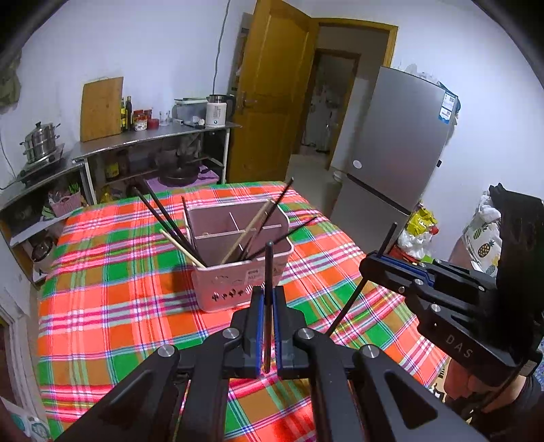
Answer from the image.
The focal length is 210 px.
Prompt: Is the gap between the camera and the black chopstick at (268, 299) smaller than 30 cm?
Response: yes

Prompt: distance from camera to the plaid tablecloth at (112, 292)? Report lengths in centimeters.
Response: around 28.9 cm

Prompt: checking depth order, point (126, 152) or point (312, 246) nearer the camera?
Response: point (312, 246)

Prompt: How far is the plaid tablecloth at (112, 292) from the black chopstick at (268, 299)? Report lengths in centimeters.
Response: around 34.1 cm

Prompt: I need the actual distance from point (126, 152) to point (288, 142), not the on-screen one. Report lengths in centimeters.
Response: around 158.3 cm

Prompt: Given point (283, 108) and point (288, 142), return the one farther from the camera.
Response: point (288, 142)

